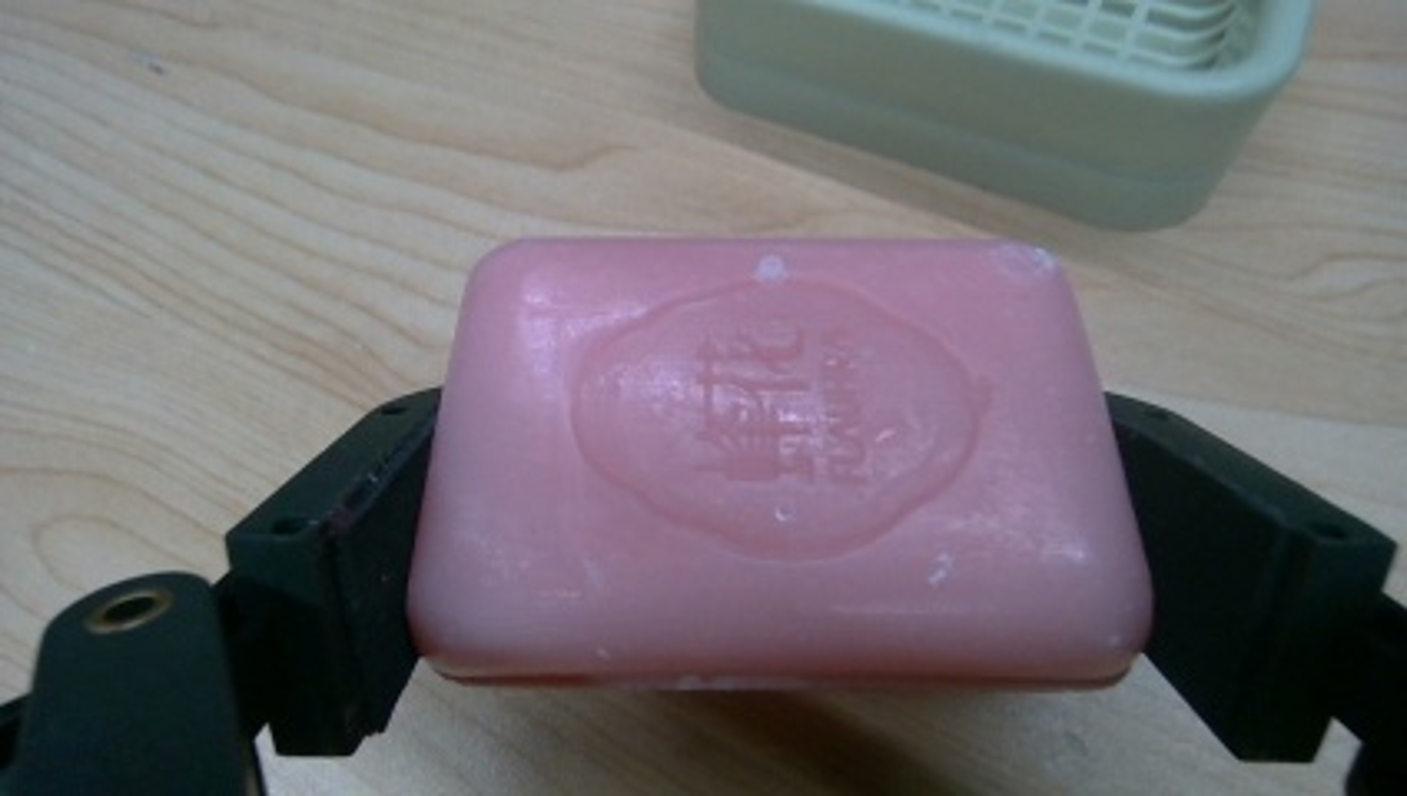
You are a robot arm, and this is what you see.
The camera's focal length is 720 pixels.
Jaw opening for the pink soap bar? I'd put it at 48 mm.
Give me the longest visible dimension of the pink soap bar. That's around 72 mm.
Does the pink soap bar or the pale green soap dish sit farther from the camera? That's the pale green soap dish.
